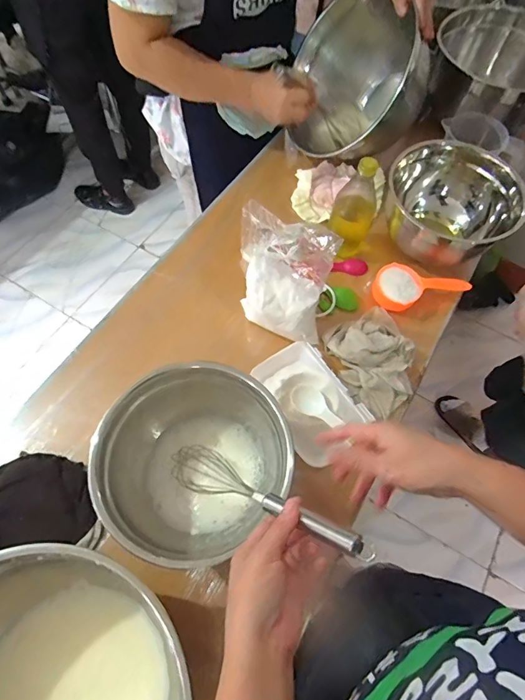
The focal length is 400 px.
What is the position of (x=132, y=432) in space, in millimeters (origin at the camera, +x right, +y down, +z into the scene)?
(-169, 107, 522)

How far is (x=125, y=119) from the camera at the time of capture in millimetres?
1570

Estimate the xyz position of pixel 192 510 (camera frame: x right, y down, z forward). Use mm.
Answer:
(-87, 200, 501)

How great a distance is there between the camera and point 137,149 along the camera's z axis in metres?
1.657

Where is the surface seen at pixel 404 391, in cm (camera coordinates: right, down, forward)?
(20.3, 5.9, 57.6)

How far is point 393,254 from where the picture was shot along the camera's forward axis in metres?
0.702

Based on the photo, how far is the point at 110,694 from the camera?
0.413 meters

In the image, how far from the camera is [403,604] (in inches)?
13.76

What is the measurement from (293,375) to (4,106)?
212.7 cm

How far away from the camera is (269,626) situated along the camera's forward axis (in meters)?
0.293

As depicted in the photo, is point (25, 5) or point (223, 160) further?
point (25, 5)

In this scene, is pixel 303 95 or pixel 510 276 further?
pixel 510 276

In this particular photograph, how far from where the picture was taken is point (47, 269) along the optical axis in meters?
1.534

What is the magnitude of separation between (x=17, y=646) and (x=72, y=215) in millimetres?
1582

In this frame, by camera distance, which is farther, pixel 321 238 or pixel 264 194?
pixel 264 194

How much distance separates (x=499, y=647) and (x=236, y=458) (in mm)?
350

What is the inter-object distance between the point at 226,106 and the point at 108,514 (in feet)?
2.331

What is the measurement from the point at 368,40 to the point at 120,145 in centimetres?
129.4

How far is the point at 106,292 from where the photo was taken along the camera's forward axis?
5.006 feet

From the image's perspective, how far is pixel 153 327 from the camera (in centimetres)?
66.3

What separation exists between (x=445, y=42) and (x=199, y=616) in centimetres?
97.1

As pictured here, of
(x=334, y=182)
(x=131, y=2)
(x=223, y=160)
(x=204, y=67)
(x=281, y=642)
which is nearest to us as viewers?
(x=281, y=642)

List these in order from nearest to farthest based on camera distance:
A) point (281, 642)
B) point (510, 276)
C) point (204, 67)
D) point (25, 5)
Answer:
point (281, 642) < point (204, 67) < point (25, 5) < point (510, 276)
